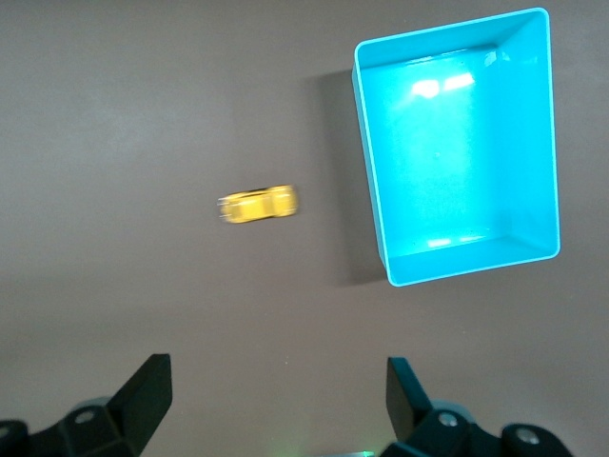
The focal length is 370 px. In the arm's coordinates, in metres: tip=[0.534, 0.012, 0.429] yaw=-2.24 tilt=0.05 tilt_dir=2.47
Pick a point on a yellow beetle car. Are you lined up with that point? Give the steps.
Yellow beetle car: pixel (271, 202)
Going straight down, the gripper lands at: (297, 221)
Error right in the image ≈ -0.039 m
Error up in the image ≈ 0.034 m
Image right, in the arm's axes = (cos(yaw), sin(yaw)) = (cos(-2.24), sin(-2.24)) = (-0.620, -0.784)
Image up, in the arm's axes = (-sin(yaw), cos(yaw)) = (0.784, -0.620)
Move = error right × image right + error up × image up = -0.039 × (-0.620, -0.784) + 0.034 × (0.784, -0.620) = (0.051, 0.009) m
New position = tip + move = (0.534, 0.012) + (0.051, 0.009) = (0.585, 0.021) m
Distance to move = √(0.051² + 0.009²) = 0.052 m
Lined up (within 0.02 m)? 0.052 ≥ 0.02, so no
